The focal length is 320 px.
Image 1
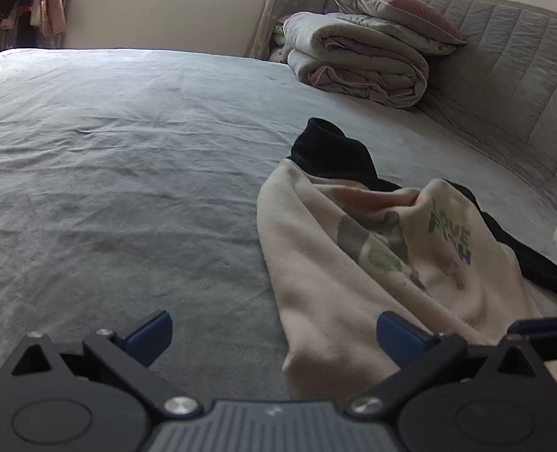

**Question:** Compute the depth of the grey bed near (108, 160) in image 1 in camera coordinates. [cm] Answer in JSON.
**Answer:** {"value_cm": 32.2}

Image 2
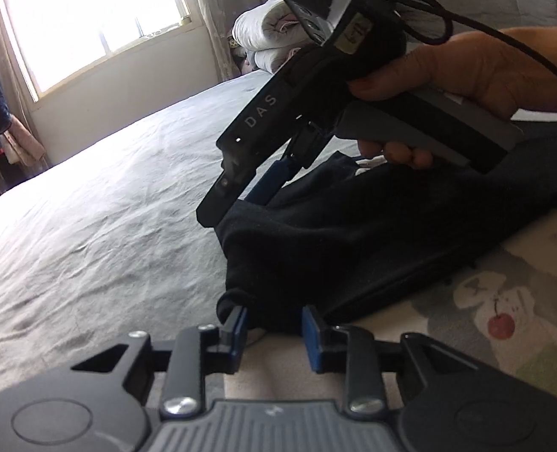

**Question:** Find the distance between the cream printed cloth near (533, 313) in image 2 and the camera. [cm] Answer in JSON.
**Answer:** {"value_cm": 11.9}

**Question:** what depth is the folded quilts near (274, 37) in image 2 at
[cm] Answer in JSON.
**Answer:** {"value_cm": 86.6}

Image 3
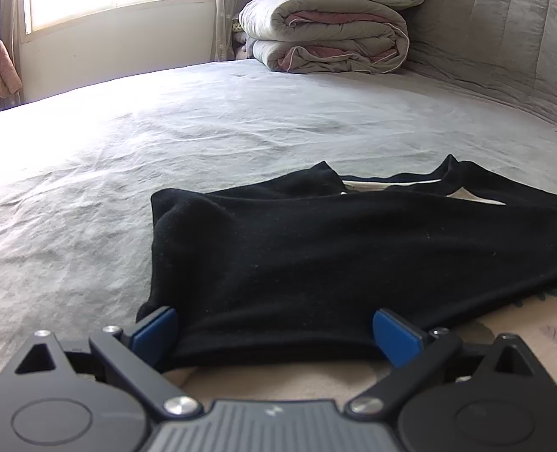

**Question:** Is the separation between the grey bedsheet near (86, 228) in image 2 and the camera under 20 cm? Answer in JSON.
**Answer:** {"value": false}

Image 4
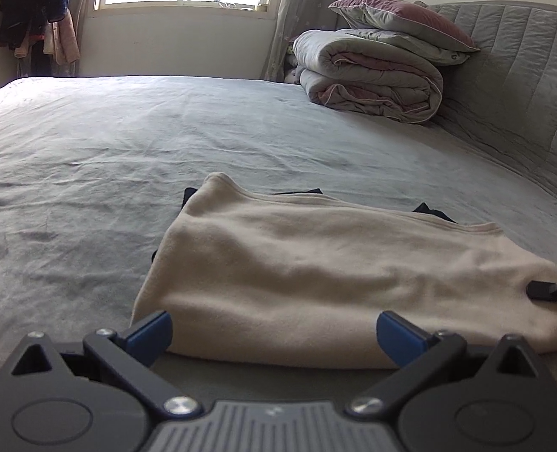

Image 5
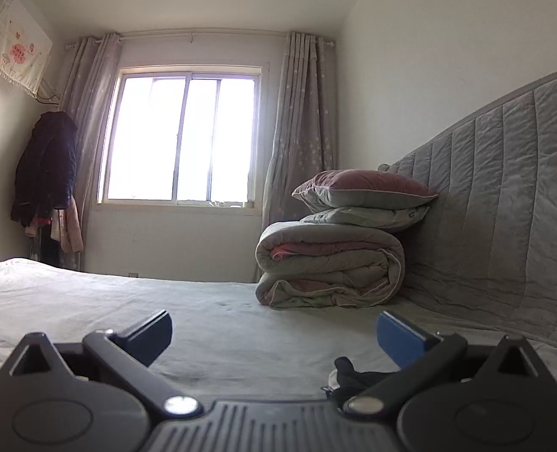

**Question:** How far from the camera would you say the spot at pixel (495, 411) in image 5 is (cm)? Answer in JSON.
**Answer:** {"value_cm": 4.7}

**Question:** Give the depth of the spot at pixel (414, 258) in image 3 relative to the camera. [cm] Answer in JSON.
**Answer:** {"value_cm": 17.2}

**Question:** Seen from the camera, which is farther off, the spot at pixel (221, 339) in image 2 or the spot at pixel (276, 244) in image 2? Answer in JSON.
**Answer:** {"value": "spot at pixel (276, 244) in image 2"}

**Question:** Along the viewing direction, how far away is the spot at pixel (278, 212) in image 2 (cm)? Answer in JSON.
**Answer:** {"value_cm": 25.0}

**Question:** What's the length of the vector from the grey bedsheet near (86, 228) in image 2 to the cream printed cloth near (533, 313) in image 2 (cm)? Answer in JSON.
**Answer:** {"value_cm": 49.3}

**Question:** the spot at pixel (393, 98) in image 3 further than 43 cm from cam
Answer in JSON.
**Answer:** {"value": true}

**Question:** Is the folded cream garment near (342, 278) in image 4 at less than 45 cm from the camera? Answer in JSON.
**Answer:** {"value": true}

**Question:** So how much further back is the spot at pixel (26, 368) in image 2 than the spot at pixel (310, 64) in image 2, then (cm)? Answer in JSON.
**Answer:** {"value_cm": 2.6}

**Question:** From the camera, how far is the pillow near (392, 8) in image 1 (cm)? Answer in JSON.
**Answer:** {"value_cm": 88.0}

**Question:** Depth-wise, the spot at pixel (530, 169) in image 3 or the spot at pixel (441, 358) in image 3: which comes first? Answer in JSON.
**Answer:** {"value": "spot at pixel (441, 358) in image 3"}

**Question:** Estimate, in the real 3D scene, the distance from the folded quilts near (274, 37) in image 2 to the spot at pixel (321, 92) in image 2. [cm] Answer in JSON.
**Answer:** {"value_cm": 86.4}

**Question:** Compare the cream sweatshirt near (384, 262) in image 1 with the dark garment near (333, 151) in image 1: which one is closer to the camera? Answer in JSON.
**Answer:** {"value": "cream sweatshirt"}

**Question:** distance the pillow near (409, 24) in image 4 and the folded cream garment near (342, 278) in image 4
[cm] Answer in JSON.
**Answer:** {"value_cm": 106.5}

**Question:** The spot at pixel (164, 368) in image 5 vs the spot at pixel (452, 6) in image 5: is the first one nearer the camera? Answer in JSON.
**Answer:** {"value": true}

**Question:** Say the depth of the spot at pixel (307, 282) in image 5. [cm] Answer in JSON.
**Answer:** {"value_cm": 101.0}

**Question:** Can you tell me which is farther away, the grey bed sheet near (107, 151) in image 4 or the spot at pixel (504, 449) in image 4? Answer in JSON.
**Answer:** {"value": "grey bed sheet near (107, 151) in image 4"}

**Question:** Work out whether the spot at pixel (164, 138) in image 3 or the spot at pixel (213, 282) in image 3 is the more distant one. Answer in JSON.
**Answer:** {"value": "spot at pixel (164, 138) in image 3"}

